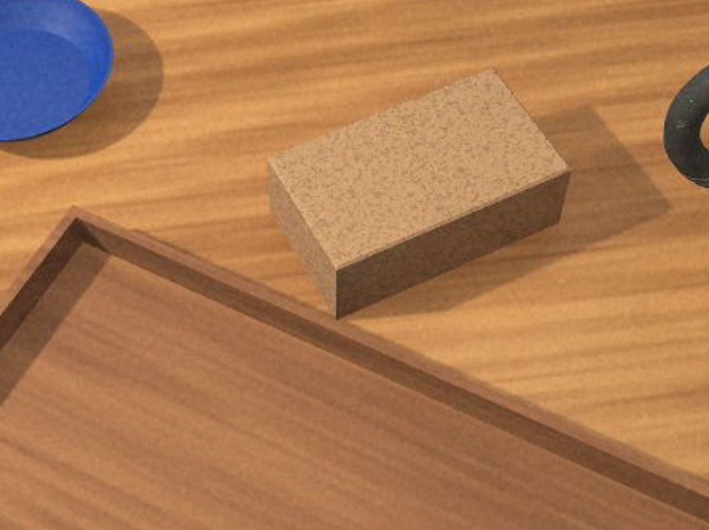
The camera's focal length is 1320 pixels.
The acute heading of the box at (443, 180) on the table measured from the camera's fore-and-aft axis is 61°.
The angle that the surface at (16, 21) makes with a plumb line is 41°.
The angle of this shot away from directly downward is 34°.
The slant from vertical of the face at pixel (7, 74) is 90°.
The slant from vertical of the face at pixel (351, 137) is 90°.
